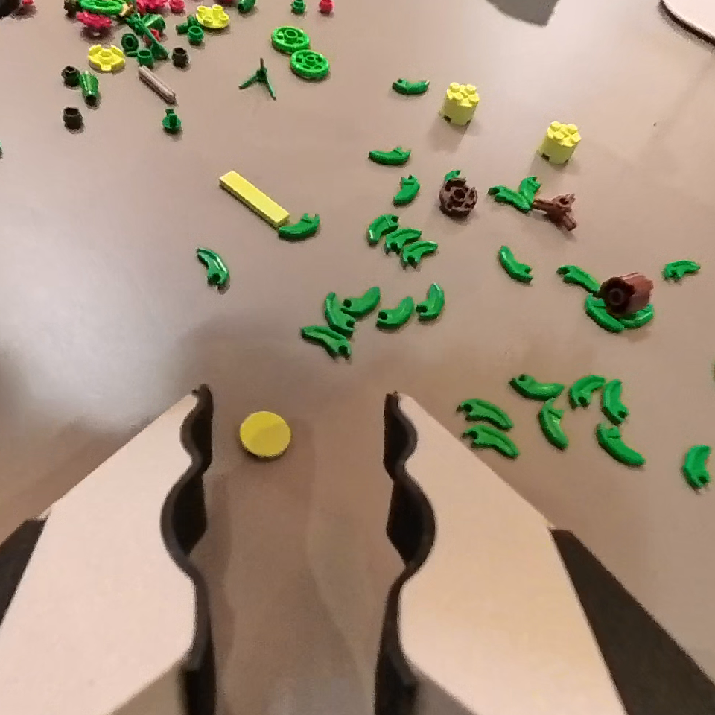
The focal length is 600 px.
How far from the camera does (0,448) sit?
0.538 feet

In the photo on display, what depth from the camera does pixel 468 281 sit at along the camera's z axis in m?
0.251

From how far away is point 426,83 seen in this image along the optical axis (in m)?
0.320

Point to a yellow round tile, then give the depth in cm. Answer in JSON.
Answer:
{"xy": [266, 436], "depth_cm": 18.4}

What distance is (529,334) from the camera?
240 mm

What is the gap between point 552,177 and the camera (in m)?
0.304

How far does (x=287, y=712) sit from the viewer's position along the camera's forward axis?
5.50 inches

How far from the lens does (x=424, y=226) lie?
264 mm

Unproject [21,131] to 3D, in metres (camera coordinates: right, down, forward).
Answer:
(-0.136, -0.088, 0.244)

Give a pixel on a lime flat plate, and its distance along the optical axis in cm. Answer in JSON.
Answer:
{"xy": [255, 198], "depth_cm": 24.6}

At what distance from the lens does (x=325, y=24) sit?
13.43 inches

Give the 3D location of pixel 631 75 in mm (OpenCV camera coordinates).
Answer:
(146, -148, 376)
